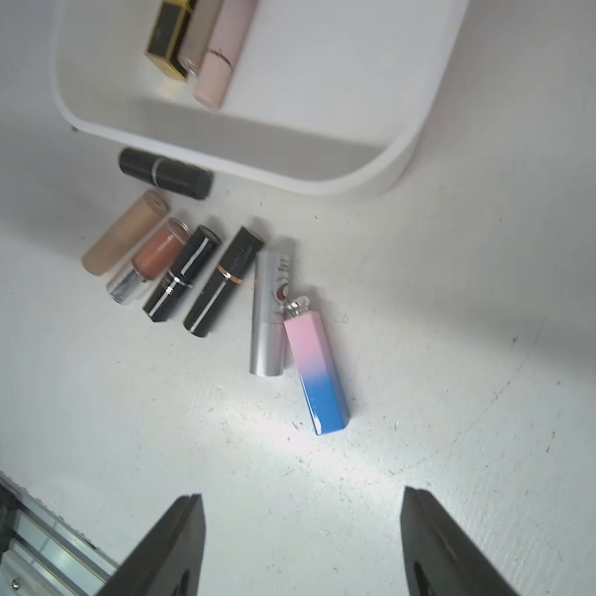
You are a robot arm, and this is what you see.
> To line the gripper up with the pink-and-blue lipstick at (x=317, y=378) along the image's horizontal axis, should it move left or right?
right
> Straight-line from the fingertips, is the silver lipstick at (x=267, y=320) at most 80 millimeters away?
no
